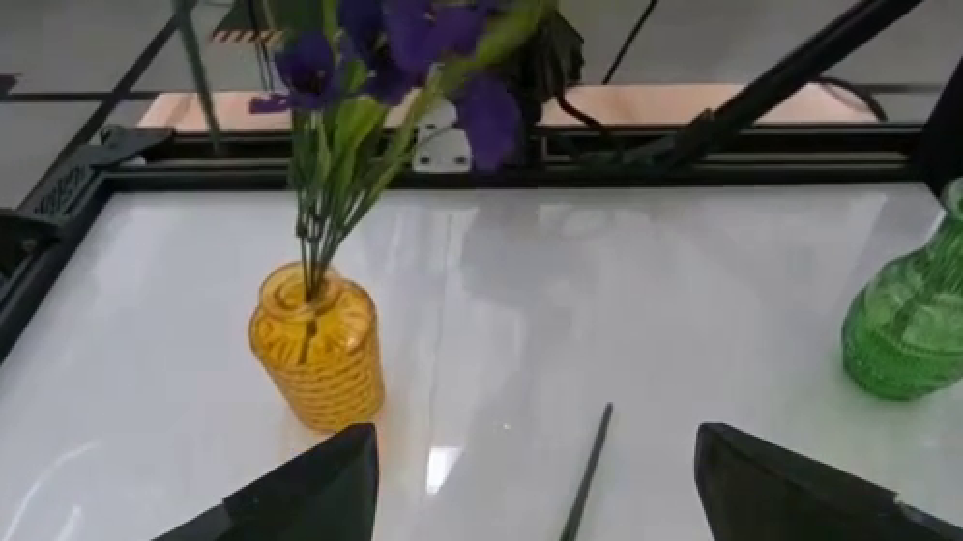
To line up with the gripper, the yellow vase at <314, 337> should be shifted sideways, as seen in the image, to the right.
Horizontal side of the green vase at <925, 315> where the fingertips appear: left
